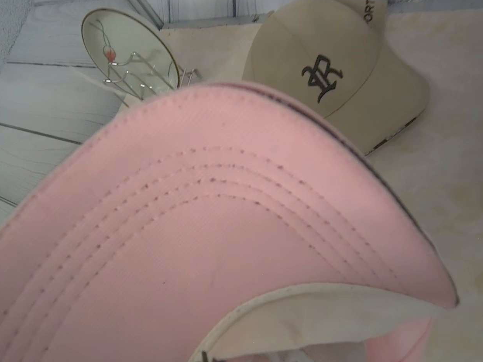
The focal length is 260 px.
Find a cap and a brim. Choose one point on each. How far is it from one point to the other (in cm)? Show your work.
Cap: at (322, 54), depth ~ 30.1 cm
Brim: at (389, 101), depth ~ 30.4 cm
Difference in the image plane ~ 9.4 cm
Depth difference = 30.4 - 30.1 = 0.3 cm
Straight-line distance = sqrt(difference in the image plane**2 + depth difference**2) = sqrt(9.4**2 + 0.3**2) = 9.4 cm
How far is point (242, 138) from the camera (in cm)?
7.5
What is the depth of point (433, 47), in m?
0.306
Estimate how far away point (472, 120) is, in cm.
26.6
